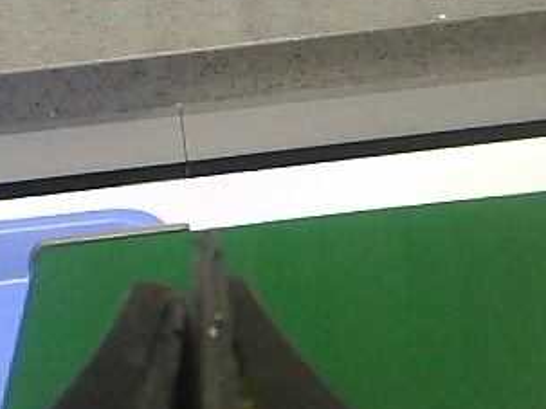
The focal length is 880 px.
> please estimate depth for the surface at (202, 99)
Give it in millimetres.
Relative to the camera, the surface at (202, 99) sits at a depth of 590 mm.
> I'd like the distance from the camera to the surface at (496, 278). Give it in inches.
The surface at (496, 278) lies at roughly 15.5 in from the camera.
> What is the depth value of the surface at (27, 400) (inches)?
The z-distance from the camera to the surface at (27, 400) is 13.6 in.
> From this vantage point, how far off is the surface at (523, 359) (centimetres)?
Measured from the camera, the surface at (523, 359) is 35.1 cm away.
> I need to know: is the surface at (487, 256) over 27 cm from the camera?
yes
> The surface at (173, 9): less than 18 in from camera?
no
